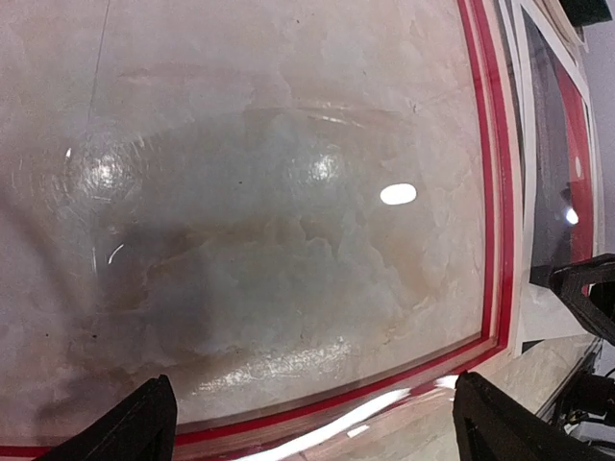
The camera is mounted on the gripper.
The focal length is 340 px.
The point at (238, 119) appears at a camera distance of 12.6 centimeters.
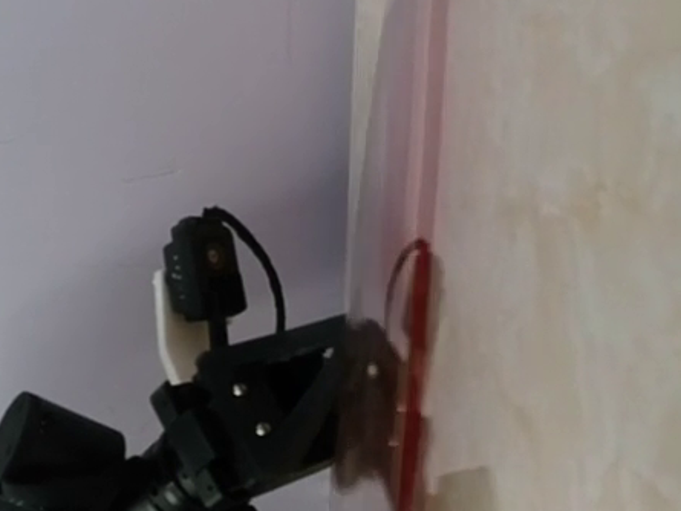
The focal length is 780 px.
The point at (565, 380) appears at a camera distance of 18.2 centimeters.
